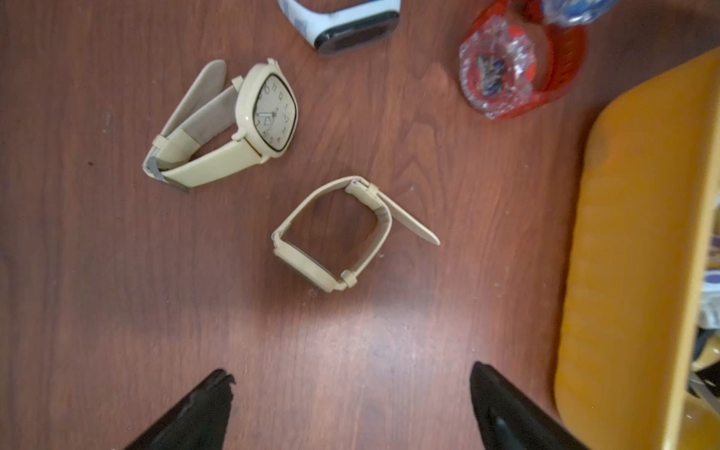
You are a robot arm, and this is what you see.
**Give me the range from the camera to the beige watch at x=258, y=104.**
10.7 centimeters

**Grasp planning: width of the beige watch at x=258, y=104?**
4.7 centimeters

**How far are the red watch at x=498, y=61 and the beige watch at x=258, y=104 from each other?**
11.4 centimeters

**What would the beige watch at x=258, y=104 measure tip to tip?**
6.8 centimeters

